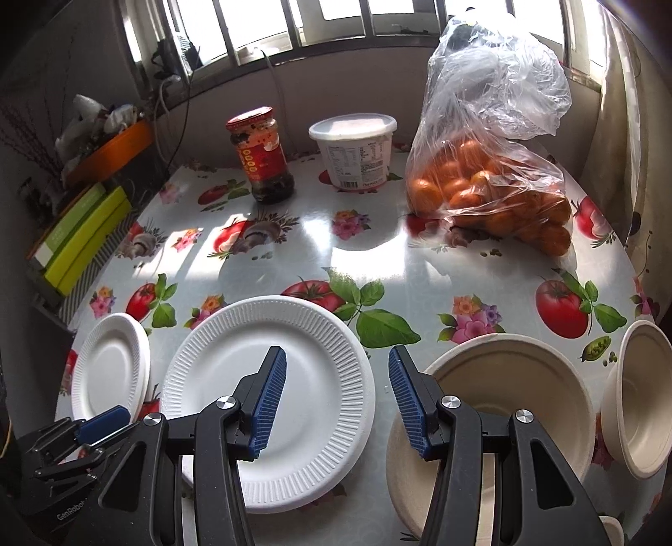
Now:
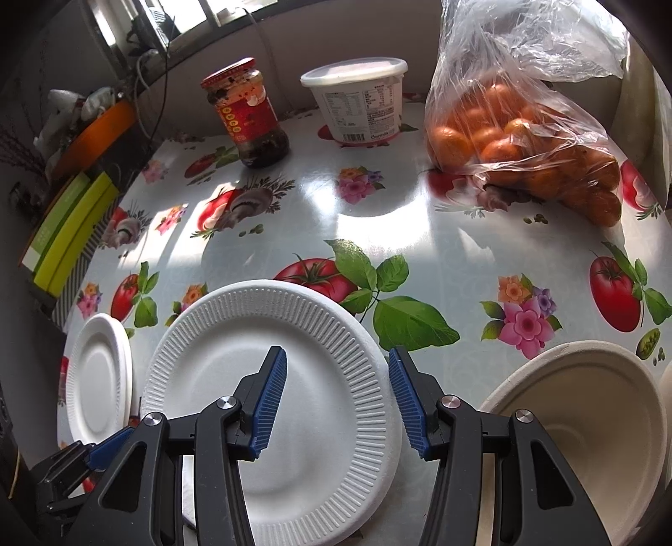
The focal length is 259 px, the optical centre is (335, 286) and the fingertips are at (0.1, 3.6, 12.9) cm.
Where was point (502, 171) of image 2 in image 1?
[463, 215]
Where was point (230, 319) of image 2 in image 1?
[248, 323]
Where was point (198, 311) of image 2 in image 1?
[219, 317]
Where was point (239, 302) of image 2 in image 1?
[255, 309]
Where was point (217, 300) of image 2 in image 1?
[236, 310]
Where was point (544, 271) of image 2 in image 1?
[493, 292]
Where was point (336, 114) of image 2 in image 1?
[336, 164]
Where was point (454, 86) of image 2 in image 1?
[429, 147]
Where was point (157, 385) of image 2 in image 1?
[178, 376]
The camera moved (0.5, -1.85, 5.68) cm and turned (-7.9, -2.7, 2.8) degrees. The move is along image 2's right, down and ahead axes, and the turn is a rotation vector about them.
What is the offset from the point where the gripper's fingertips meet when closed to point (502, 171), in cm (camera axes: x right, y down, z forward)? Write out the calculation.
In image 1: (463, 215)
Lens distortion: too large to triangulate
Depth by eye ~ 16.6 cm
Right of the camera ~ 13.8 cm
Down from the camera ~ -9.5 cm
Offset = (right, down, depth) - fingertips = (13.8, -9.5, 16.6) - (0.1, 3.6, 12.9) = (13.7, -13.1, 3.7) cm
Would the fingertips close on that exact spot? no
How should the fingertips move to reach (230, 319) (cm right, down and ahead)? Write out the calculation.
In image 1: (248, 323)
Lens distortion: small
With the camera's turn undone = (248, 323) rotated by (7.9, 2.7, -2.8) degrees = (263, 291)
Parallax in x = 263 - 230 = 33 px
Pixels from centre = 263 - 335 = -72 px
Depth = (focal length * move right - pixels from centre * move ahead) / parallax = (259 * 0.5 - (-72) * 5.68) / 33 = (129.5 - (-408.96)) / 33 = 538.46 / 33 = 16.3 cm
Right of the camera ~ -7.0 cm
Down from the camera ~ 2.2 cm
Offset = (right, down, depth) - fingertips = (-7.0, 2.2, 16.3) - (0.1, 3.6, 12.9) = (-7.1, -1.4, 3.4) cm
Would the fingertips close on that exact spot? no
